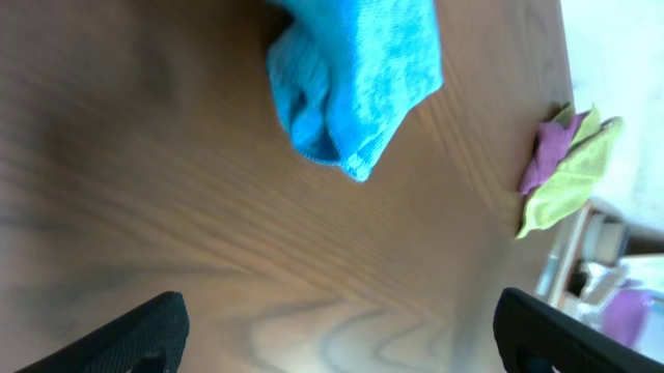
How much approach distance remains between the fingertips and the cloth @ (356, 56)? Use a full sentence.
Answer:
The along-axis distance from the fingertips to the cloth @ (356, 56) works out to 11.8 cm.
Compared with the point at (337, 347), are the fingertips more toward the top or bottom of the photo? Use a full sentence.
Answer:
The fingertips are closer to the top edge than the point at (337, 347).
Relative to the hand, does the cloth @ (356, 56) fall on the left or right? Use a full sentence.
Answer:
In this image, the cloth @ (356, 56) sits on the gripper's right.
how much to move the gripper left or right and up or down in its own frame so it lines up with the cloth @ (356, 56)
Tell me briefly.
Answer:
Shift 1.2 cm right and 5.6 cm up.
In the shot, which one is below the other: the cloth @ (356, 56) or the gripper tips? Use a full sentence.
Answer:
In the shot, the gripper tips are below the cloth @ (356, 56).
